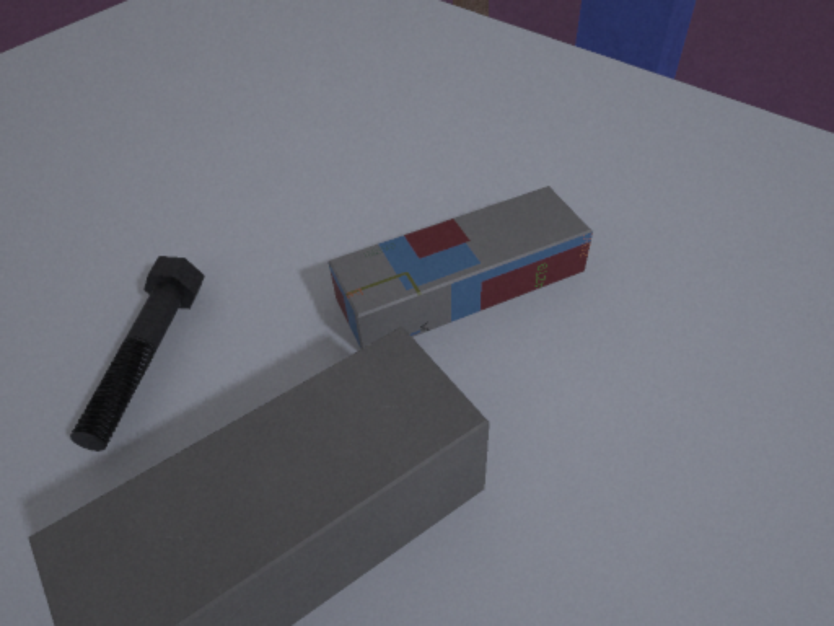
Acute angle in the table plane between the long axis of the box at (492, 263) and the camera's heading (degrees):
69
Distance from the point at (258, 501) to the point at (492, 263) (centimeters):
11.9
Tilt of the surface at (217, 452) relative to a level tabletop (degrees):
0
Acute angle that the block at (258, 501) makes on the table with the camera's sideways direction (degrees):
35
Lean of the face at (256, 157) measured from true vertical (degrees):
90
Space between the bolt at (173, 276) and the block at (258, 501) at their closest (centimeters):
4.0
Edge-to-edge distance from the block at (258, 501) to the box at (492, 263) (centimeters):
2.5
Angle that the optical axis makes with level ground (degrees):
49
